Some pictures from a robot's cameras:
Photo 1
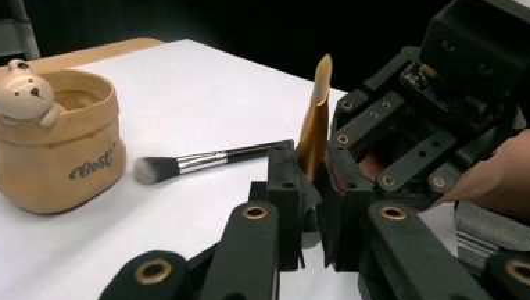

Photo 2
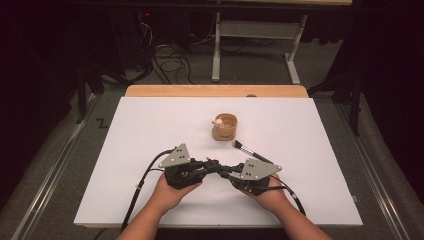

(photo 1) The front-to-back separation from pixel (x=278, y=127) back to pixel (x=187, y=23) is six hundred seventy-seven millimetres.
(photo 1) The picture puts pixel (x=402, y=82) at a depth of one hundred fifty-three millimetres.
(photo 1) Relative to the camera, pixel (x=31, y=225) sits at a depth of two hundred eleven millimetres.
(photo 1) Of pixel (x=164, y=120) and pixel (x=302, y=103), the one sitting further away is pixel (x=302, y=103).
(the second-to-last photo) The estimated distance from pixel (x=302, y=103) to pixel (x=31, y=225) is three hundred twenty-nine millimetres.
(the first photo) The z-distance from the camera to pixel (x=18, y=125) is one hundred seventy-nine millimetres.
